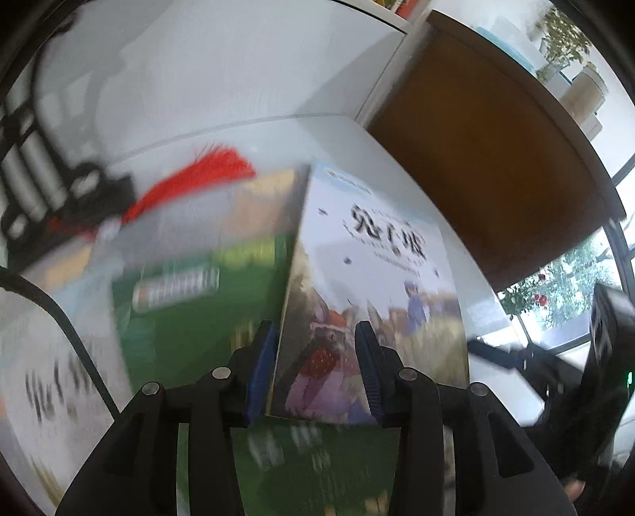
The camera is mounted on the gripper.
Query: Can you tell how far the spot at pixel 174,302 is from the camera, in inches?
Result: 4.9 in
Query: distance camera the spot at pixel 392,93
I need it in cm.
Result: 32.0 cm
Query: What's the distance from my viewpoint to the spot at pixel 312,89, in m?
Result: 0.254 m
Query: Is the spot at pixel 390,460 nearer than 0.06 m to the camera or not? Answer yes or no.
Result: no
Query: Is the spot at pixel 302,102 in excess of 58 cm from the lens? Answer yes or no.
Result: no
